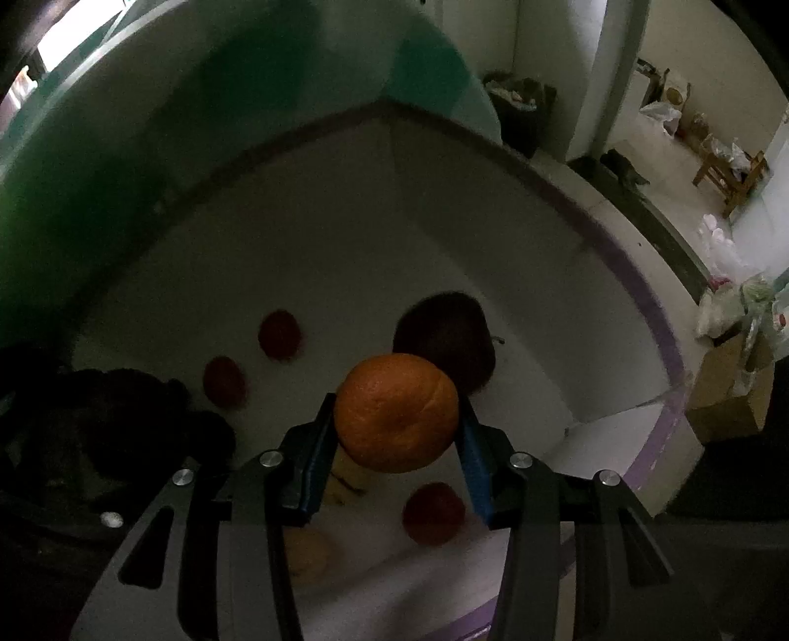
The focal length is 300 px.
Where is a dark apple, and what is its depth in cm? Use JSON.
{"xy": [447, 340], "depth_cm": 15.3}
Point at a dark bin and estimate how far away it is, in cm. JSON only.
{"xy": [518, 109], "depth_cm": 67.0}
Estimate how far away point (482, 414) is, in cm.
18.7
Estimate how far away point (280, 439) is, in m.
0.190
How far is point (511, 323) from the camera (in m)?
0.205
